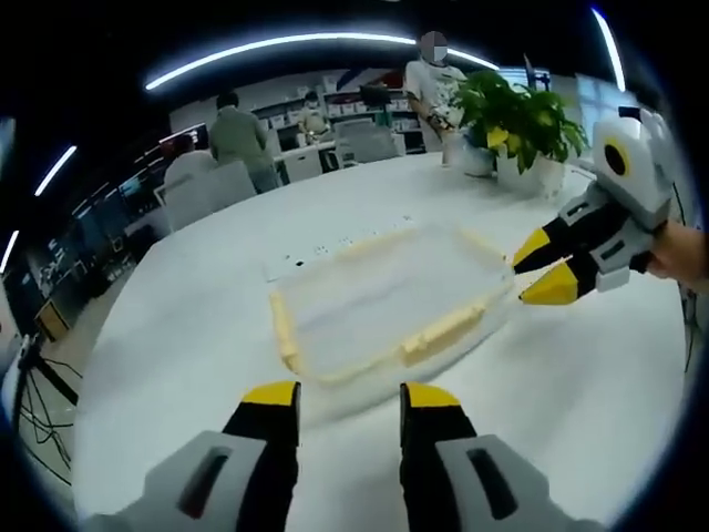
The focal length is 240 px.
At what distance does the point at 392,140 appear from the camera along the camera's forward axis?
7.807 ft

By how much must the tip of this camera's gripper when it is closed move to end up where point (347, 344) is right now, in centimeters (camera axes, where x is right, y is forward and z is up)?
(-0.2, 8.9, -1.5)

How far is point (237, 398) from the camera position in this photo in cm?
17.8

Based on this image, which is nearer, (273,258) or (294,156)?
(273,258)

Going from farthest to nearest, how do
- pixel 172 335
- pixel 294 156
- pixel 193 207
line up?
pixel 294 156 → pixel 193 207 → pixel 172 335

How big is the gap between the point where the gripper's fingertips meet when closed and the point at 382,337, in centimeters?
9.3

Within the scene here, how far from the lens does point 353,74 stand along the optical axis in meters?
4.37

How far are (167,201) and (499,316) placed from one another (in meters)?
1.33

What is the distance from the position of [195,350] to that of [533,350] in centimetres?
37.0

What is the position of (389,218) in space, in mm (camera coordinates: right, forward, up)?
(70, 426, 104)

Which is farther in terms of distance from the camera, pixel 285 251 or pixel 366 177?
pixel 366 177

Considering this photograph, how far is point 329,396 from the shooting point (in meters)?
0.17

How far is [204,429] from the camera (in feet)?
0.49

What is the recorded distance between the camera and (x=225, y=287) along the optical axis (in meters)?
0.33

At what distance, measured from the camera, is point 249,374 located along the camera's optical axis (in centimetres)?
20.0

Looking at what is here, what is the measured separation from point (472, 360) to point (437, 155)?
1.05 metres

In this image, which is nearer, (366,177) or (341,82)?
(366,177)

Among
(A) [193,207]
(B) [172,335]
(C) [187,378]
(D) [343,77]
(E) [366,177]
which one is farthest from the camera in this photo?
(D) [343,77]

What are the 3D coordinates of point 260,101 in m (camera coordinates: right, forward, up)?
(-2.111, 4.022, 4.018)

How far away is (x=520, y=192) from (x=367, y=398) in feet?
2.02

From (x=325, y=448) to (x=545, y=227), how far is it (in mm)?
252

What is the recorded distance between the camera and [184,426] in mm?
148

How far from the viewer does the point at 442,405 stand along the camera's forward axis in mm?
79

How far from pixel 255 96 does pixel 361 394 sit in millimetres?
6046

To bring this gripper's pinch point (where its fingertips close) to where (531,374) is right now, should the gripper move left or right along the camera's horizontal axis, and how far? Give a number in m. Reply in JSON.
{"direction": "right", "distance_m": 0.159}

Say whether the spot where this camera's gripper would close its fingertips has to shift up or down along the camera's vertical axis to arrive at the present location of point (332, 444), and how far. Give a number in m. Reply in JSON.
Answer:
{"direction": "down", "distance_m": 0.075}

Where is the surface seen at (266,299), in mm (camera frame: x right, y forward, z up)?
(-112, 291, -33)
